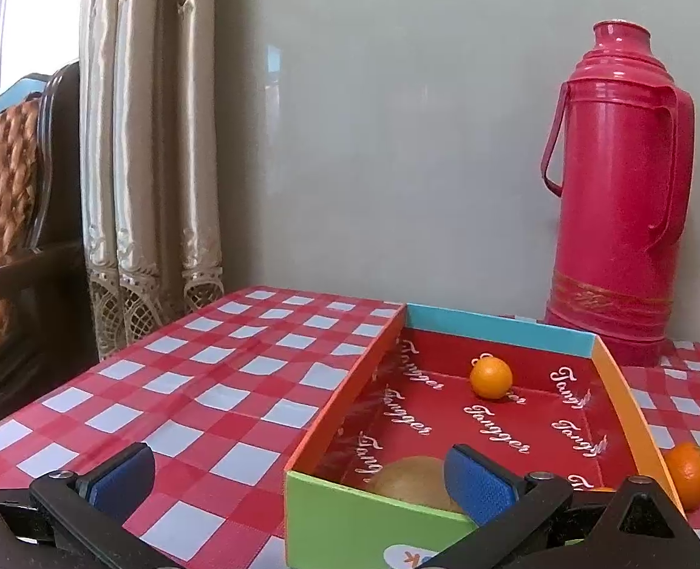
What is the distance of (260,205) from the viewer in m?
0.66

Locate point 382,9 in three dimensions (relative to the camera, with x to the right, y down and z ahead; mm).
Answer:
(55, -382, 545)

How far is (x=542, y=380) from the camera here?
1.139ft

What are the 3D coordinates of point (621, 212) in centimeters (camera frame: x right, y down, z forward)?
(26.1, -7.6, 37.7)

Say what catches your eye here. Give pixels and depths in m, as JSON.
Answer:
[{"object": "open box", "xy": [362, 526], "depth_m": 0.149}, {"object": "brown round fruit", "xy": [407, 480], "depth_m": 0.177}, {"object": "small orange", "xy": [490, 377], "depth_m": 0.325}]

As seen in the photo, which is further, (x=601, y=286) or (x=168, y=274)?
(x=168, y=274)

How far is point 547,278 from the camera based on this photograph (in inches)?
21.79

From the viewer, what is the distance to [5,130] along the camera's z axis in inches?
24.72

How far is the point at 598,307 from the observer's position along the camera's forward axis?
1.326 ft

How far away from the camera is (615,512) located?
2.82 inches

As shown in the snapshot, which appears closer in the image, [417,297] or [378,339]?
[378,339]

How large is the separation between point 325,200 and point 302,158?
0.07m

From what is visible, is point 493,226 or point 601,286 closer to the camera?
point 601,286

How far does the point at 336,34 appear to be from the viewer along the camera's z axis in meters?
0.57

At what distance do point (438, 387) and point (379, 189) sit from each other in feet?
1.08

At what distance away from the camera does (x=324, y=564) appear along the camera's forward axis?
6.36 inches

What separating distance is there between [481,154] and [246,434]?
1.477ft

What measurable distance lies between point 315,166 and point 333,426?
47.6 centimetres
